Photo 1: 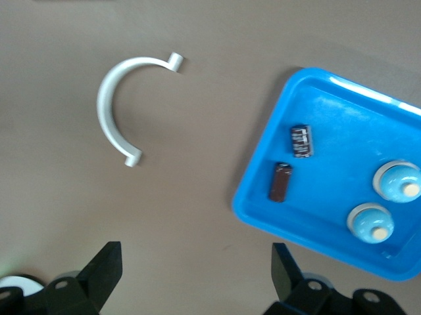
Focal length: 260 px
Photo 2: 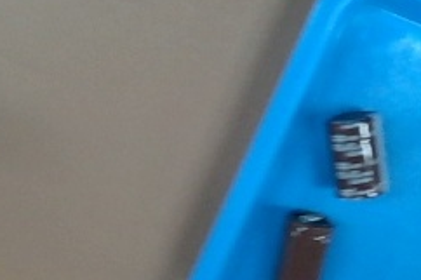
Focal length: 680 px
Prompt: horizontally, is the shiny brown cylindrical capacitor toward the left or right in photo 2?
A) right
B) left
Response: A) right

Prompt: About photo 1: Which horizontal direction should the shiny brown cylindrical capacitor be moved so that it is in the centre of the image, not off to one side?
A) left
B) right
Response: A) left

